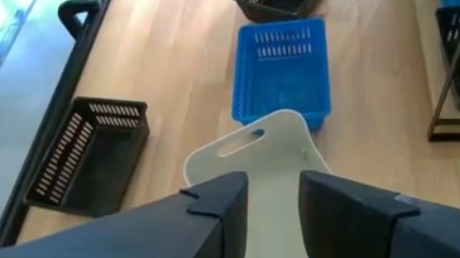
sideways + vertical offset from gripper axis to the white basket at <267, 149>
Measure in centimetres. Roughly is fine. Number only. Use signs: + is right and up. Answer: [3, -14]
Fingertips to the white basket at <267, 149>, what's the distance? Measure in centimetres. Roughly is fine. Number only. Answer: 38
